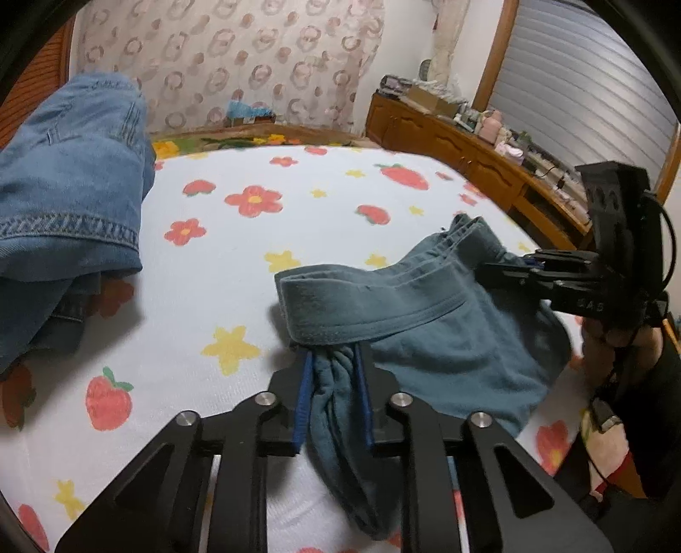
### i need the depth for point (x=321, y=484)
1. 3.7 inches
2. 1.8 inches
1

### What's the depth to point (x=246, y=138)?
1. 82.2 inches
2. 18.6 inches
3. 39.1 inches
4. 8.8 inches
3

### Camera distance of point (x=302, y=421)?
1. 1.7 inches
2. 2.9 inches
2

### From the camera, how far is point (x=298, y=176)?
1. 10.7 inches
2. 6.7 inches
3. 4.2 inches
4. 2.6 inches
1

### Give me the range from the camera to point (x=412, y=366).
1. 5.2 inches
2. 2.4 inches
1

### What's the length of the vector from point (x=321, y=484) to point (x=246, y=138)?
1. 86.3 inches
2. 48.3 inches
2

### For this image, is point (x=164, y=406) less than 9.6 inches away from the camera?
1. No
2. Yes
2

